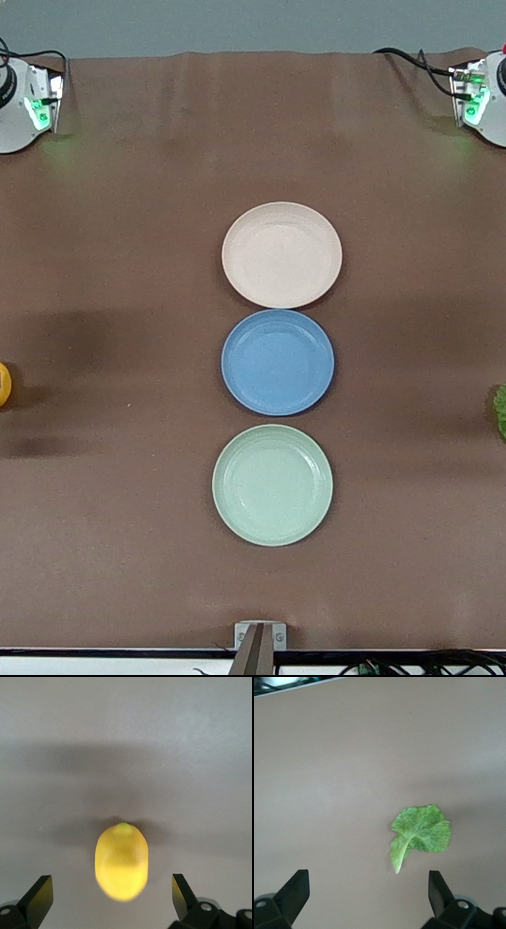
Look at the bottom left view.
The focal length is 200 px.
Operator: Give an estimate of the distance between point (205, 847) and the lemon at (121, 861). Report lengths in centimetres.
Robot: Around 11.4 cm, point to point.
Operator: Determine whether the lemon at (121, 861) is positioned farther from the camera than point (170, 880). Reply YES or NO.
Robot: NO
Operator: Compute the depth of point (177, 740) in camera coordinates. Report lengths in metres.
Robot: 0.219 m or so.
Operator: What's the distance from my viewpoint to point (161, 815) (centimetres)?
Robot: Somewhere near 24.4 cm.
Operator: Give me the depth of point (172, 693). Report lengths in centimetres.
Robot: Maybe 20.7 cm.
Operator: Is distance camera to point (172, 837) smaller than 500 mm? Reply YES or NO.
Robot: YES
